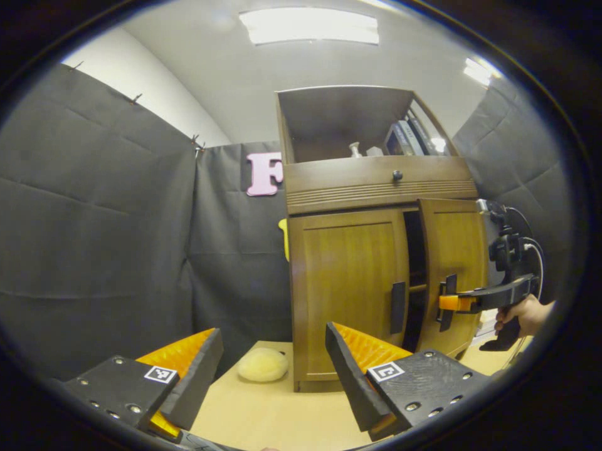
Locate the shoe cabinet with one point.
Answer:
(365, 250)

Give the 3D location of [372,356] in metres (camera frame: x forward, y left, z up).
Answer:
(0.080, -0.041, -0.078)

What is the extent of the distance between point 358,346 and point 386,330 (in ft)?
0.78

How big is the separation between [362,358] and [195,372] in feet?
0.28

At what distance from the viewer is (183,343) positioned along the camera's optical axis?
3.33 inches

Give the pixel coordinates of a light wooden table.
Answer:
(271, 419)

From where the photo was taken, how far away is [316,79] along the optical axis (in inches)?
24.99

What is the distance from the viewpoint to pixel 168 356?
6.6cm

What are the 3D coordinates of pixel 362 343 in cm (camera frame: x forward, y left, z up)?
(9.6, -3.9, -7.8)

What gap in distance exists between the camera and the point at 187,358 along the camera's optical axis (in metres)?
0.07

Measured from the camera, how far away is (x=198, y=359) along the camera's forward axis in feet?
0.23

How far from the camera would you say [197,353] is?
78 mm

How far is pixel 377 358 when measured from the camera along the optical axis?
78 millimetres

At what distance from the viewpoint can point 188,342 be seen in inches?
3.46
